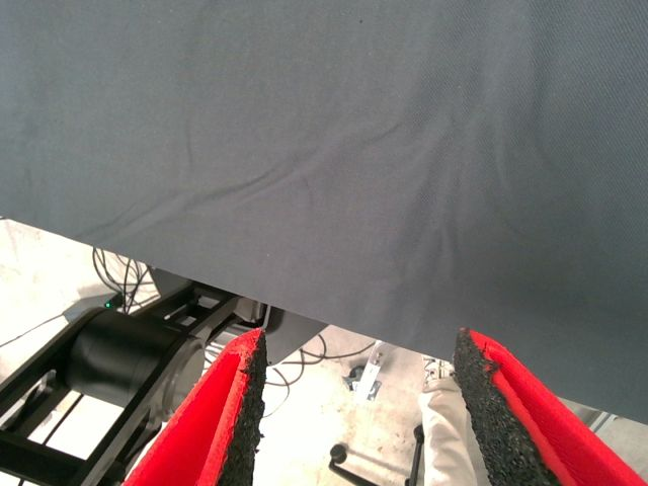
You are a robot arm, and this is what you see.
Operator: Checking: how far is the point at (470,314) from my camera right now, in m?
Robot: 0.240 m
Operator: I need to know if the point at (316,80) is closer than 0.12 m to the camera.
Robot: no
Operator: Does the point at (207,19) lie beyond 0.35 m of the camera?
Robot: no
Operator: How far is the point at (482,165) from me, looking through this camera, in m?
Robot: 0.204 m
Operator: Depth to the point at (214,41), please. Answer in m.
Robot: 0.207 m
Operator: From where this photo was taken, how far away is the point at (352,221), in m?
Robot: 0.233 m
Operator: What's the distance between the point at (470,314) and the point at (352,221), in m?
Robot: 0.093 m
